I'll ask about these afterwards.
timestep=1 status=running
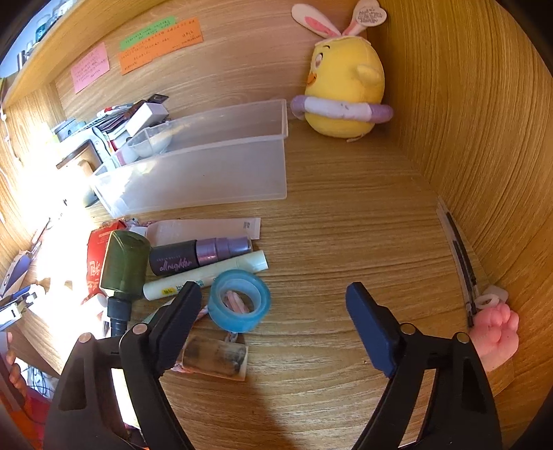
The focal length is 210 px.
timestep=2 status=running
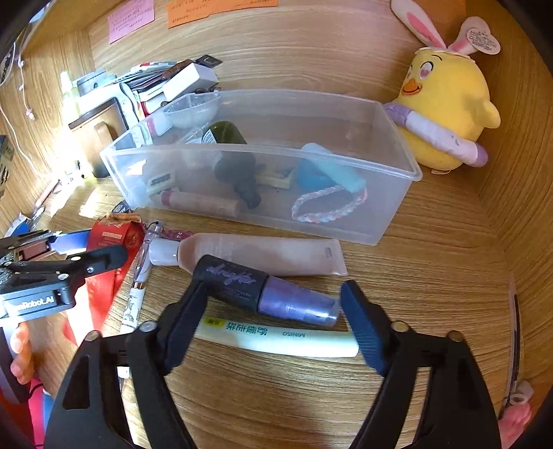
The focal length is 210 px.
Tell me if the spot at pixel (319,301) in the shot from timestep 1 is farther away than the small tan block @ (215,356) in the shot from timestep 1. yes
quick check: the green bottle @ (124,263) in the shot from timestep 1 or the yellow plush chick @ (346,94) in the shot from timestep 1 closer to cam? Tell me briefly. The green bottle sits closer.
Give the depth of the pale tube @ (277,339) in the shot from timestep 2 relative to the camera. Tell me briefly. Its depth is about 108mm.
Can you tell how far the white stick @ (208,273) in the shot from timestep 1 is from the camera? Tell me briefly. Depth: 156mm.
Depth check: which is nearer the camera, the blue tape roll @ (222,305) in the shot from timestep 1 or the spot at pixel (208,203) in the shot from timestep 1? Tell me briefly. The blue tape roll @ (222,305) in the shot from timestep 1.
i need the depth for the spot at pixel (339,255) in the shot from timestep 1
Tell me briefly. I'd say 167mm.
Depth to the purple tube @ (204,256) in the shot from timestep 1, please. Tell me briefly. Roughly 161mm.
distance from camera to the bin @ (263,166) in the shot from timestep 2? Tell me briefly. The bin @ (263,166) in the shot from timestep 2 sits about 125mm away.
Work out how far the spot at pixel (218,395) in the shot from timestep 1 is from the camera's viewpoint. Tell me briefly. 102mm, roughly.
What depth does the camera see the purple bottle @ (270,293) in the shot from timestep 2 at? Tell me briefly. 113mm.
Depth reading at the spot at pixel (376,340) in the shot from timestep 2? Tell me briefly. About 65mm.
